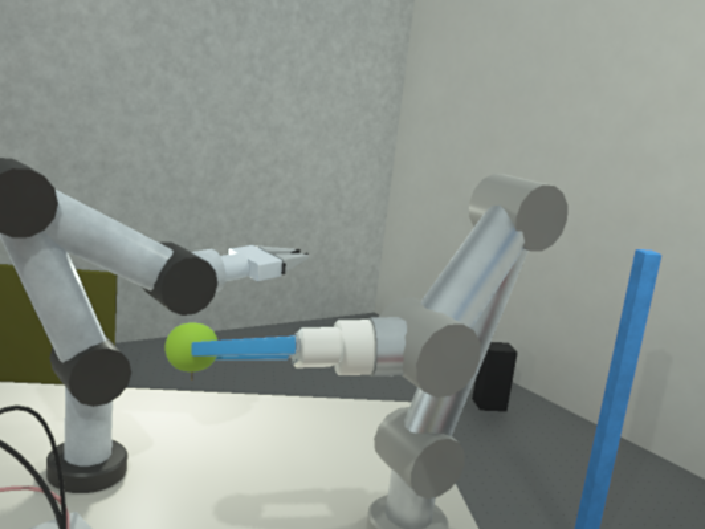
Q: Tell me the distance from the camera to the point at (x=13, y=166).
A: Somewhere near 908 millimeters.
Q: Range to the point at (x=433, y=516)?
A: Around 1064 millimeters.
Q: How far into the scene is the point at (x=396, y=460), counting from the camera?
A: It's 997 millimeters away.
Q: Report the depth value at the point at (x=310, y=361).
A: Close to 790 millimeters.
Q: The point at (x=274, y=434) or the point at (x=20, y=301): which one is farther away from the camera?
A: Probably the point at (x=20, y=301).
